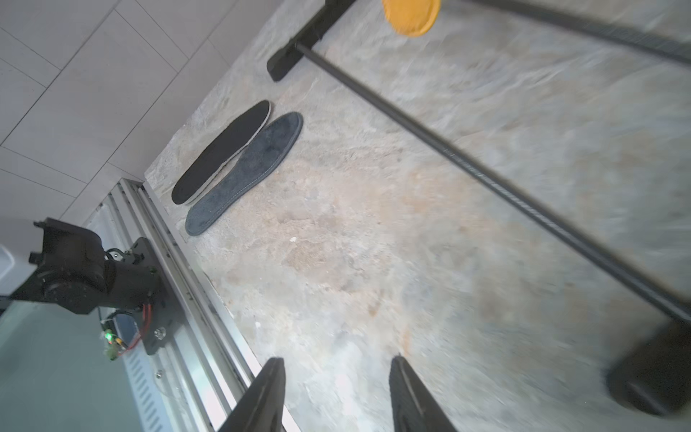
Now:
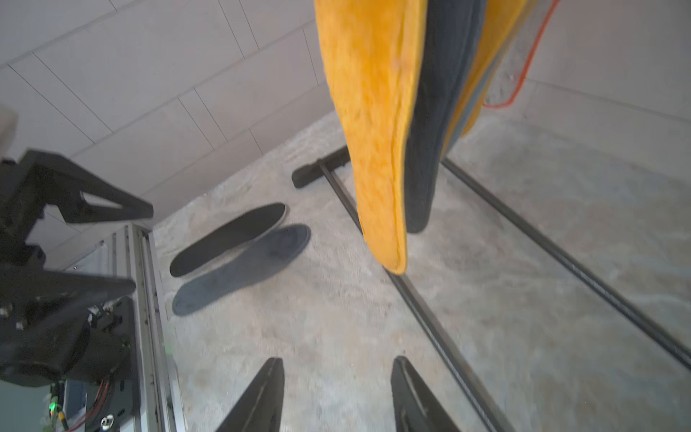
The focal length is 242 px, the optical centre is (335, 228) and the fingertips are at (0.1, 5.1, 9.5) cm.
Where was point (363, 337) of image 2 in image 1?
[379, 187]
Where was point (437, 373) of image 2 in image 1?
[462, 190]
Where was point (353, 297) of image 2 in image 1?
[361, 158]
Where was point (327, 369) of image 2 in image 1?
[350, 227]
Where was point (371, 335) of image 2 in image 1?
[388, 183]
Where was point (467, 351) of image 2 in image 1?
[491, 159]
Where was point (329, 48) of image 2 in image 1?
out of view
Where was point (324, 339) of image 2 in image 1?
[341, 203]
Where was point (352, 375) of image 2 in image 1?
[376, 223]
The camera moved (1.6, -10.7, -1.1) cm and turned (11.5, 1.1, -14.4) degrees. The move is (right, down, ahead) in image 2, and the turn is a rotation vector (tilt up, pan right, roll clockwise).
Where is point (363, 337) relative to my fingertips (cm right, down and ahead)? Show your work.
Match in image 1: (379, 187)
Lens distortion: small, but non-square pixels can throw off triangulation
Depth by eye: about 32.2 cm
Right of the camera: about 3.8 cm
Down from the camera: about 13.5 cm
From the fingertips = (right, down, depth) - fingertips = (3.8, 13.5, 32.2) - (0.1, 5.1, 9.5) = (3.7, 8.4, 22.7) cm
Is that point where the fingertips would close? no
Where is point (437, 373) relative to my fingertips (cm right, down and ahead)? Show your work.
Match in image 1: (462, 190)
Lens distortion: small, but non-square pixels can throw off triangulation
Depth by eye: about 28.0 cm
Right of the camera: about 11.9 cm
Down from the camera: about 15.6 cm
From the fingertips = (right, down, depth) - fingertips = (11.9, 15.6, 28.0) - (0.1, 5.1, 9.5) = (11.8, 10.5, 18.5) cm
Is that point where the fingertips would close? no
